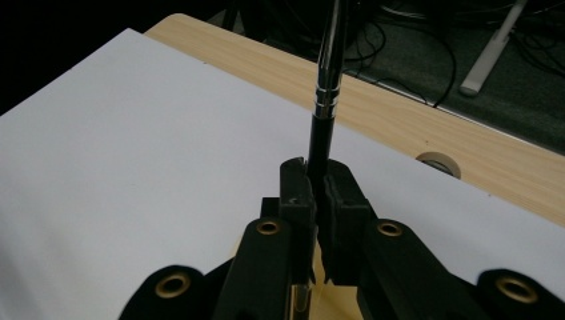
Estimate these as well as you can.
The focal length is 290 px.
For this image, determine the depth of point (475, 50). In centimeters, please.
125.8 centimeters
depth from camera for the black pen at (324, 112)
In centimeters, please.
8.5 centimeters
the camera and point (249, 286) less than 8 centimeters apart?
yes
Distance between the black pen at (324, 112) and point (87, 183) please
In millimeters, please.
362 millimeters
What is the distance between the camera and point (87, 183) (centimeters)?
34.7 centimeters
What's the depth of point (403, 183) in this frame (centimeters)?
29.0 centimeters
